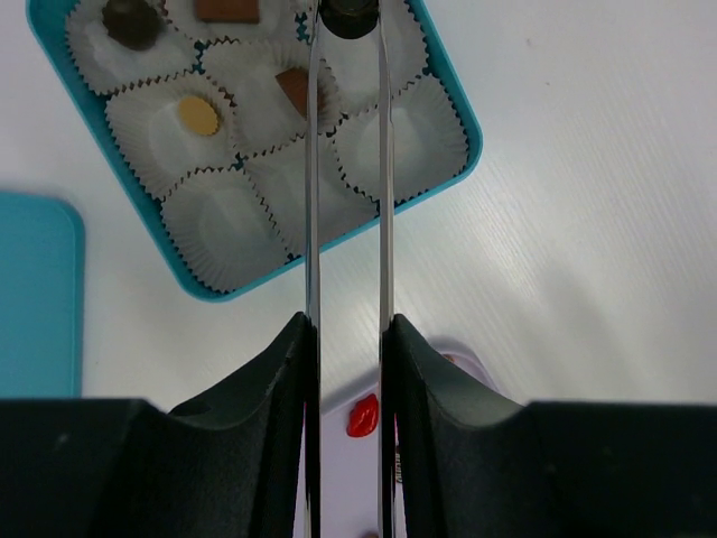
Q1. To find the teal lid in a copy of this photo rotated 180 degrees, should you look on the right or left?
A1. right

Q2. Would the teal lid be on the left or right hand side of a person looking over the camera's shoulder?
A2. left

